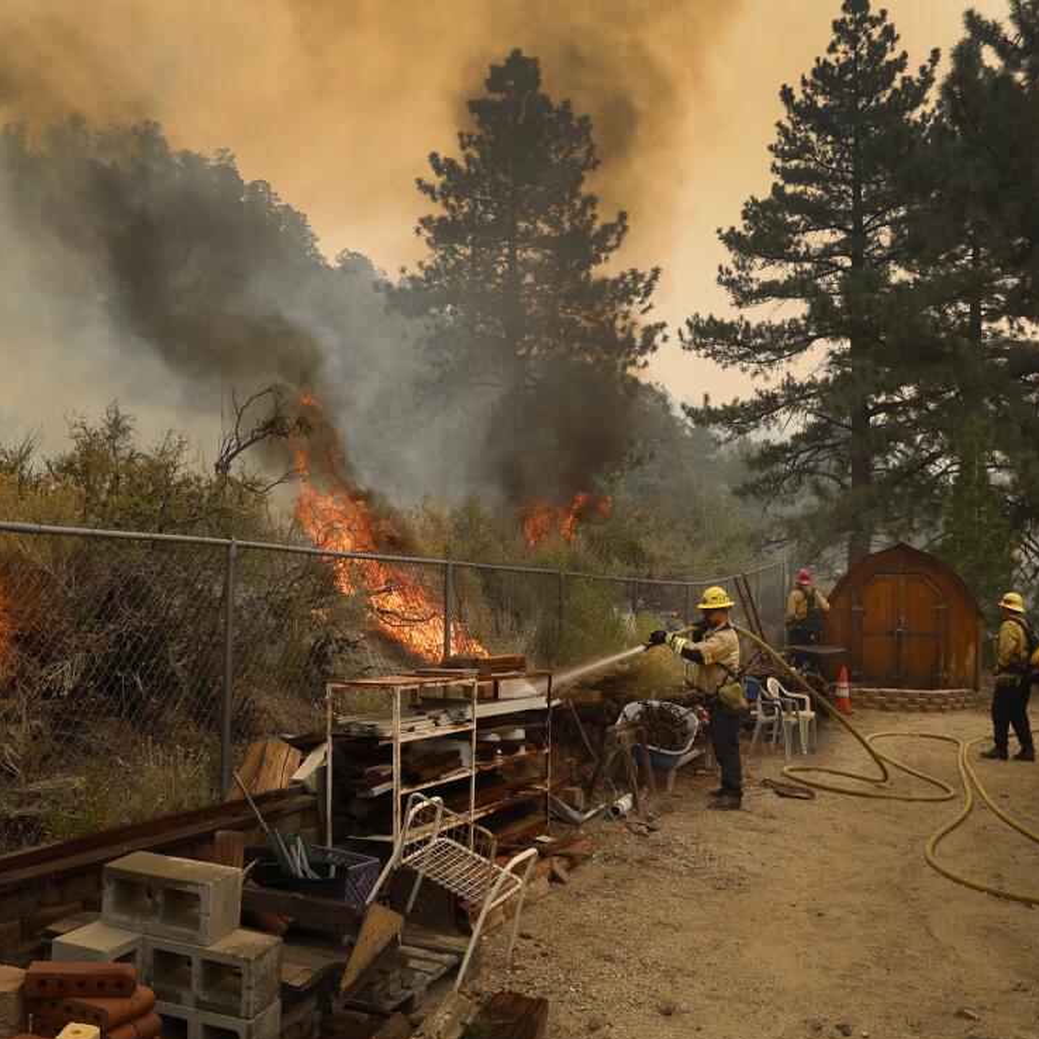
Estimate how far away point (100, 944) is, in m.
3.928
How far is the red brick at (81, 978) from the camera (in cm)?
329.5
